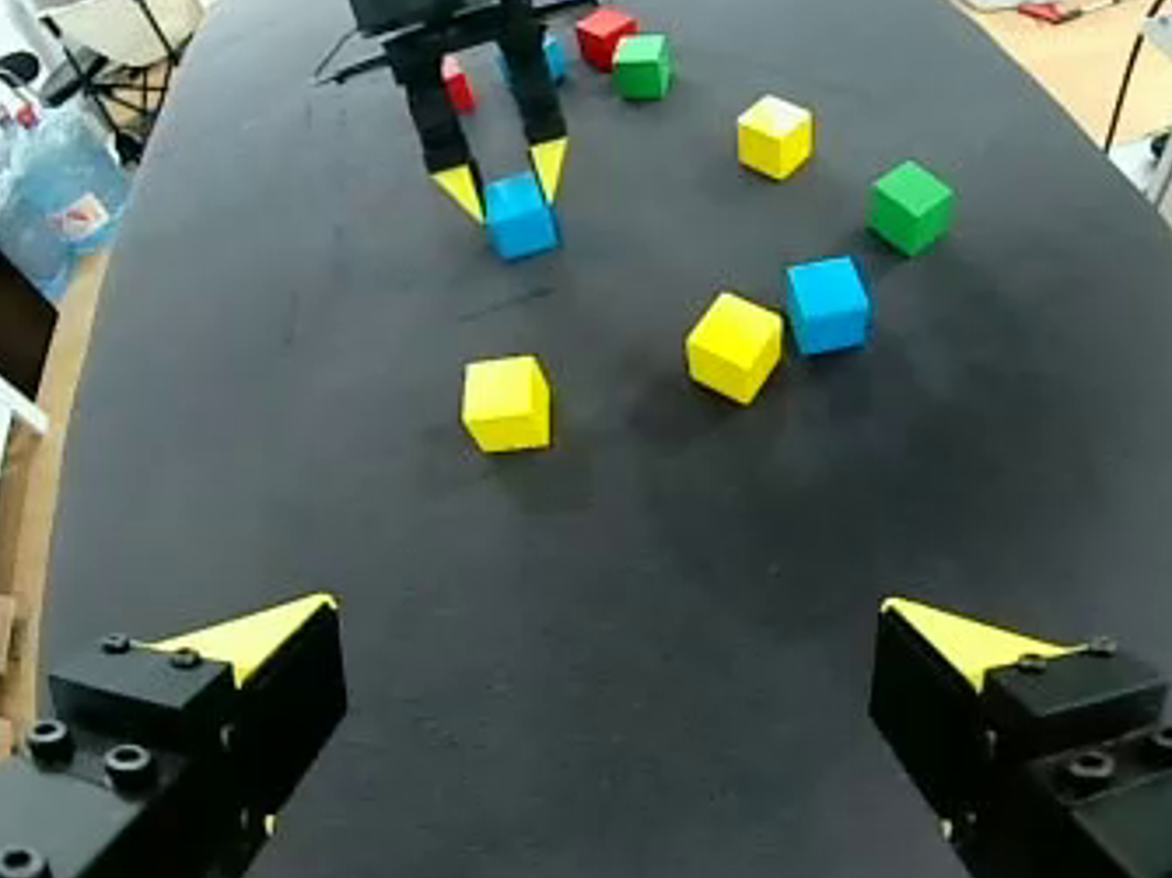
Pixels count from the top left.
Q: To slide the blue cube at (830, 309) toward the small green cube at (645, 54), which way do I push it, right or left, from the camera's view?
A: left
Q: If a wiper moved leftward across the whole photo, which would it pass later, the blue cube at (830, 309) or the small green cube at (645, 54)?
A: the small green cube
